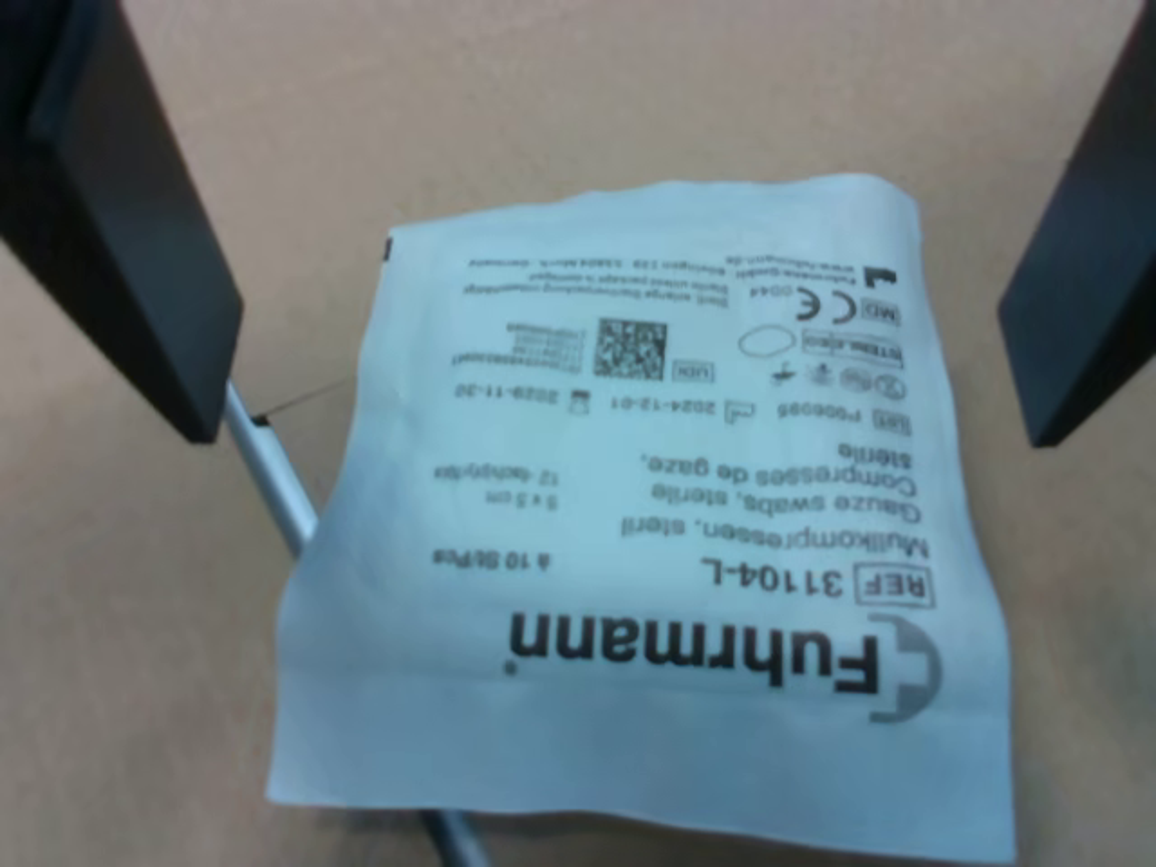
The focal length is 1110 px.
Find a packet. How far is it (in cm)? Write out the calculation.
Position in the image: (669, 544)
Endpoints: (337, 479), (968, 522)
Apparent size = sqrt((968 - 337)^2 + (522 - 479)^2) = 632 px
Real size ≈ 6.8 cm
Depth = focal length * real size / apparent size = 1110 * 6.8 / 632 = 11.9 cm
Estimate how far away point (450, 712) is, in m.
0.109
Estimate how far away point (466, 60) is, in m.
0.232
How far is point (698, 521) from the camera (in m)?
0.116
